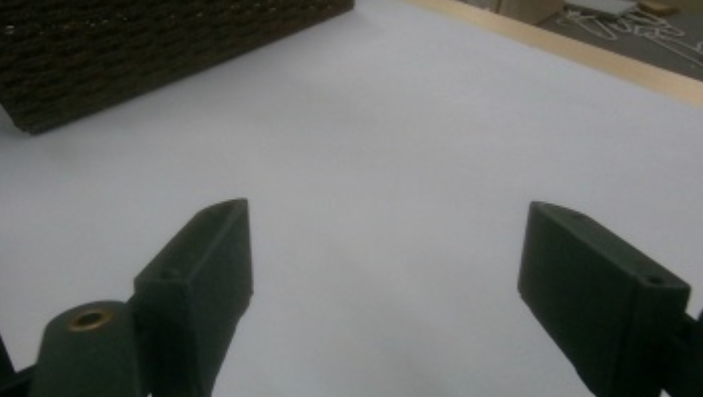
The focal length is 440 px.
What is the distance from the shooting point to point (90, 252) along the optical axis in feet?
0.874

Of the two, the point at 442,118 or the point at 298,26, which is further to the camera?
the point at 298,26

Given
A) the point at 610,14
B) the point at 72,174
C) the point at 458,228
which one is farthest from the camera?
the point at 610,14

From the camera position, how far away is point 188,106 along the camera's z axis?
378 millimetres

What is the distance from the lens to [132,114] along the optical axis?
0.369m

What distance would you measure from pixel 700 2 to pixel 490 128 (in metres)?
1.462

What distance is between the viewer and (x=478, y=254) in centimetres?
26.6

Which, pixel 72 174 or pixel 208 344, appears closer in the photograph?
pixel 208 344

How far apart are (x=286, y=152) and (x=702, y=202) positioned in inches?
11.55

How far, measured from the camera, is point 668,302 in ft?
0.227

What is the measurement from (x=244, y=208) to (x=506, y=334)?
0.593 feet

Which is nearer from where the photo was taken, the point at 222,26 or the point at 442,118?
the point at 442,118

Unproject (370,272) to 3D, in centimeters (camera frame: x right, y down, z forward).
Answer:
(1.1, 4.3, 25.6)

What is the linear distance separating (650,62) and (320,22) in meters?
1.830

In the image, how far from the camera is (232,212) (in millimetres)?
94

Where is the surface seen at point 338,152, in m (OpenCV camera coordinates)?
(-0.010, -0.035, 0.334)

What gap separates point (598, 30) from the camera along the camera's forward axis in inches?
78.17

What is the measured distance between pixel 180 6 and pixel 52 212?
0.669 ft

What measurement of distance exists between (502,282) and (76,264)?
0.254 m

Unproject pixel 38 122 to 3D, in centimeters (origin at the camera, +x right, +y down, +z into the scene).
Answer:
(-25.2, -6.1, 34.5)

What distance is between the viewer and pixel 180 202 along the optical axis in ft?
0.972

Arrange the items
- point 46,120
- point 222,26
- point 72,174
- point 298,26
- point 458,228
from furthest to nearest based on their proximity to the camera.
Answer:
point 298,26
point 222,26
point 46,120
point 72,174
point 458,228

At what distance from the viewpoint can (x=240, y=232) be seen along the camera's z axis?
9.5 cm
